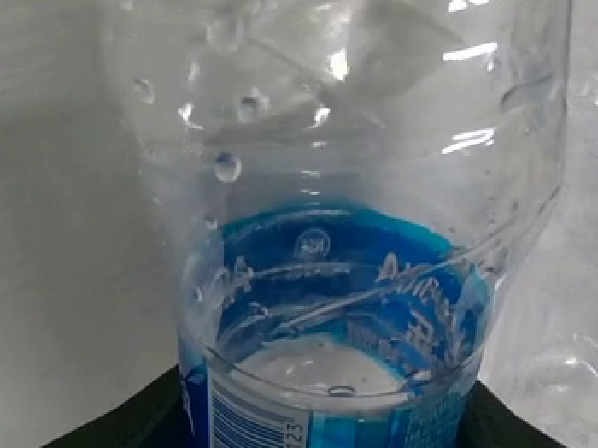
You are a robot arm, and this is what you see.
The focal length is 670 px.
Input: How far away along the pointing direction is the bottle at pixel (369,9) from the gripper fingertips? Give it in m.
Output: 0.042
